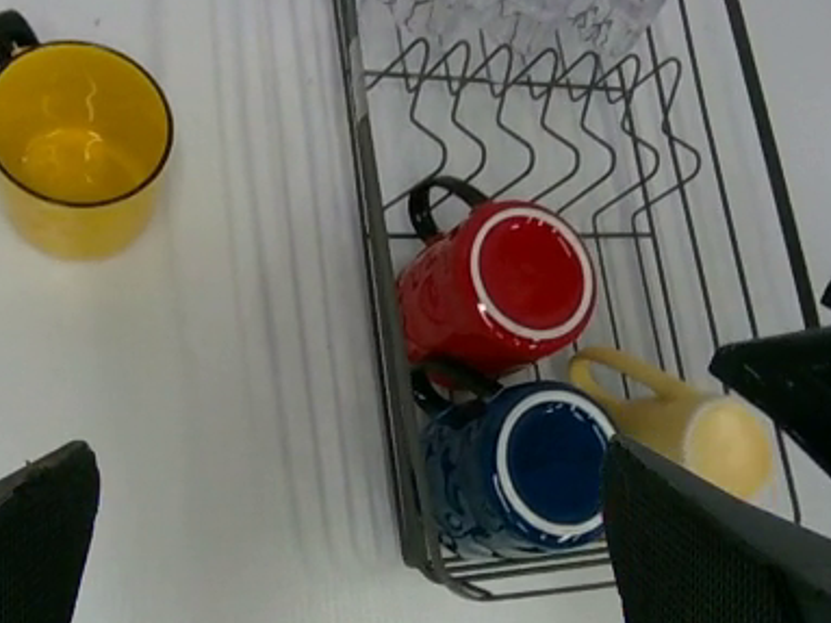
closer to fingertips, the dark blue mug at (515, 456) vs the orange-yellow mug at (74, 118)	The dark blue mug
the red mug at (495, 294) lateral offset	2.9 in right
gripper lateral delta to the cream-yellow mug at (708, 433)	7.0 in right
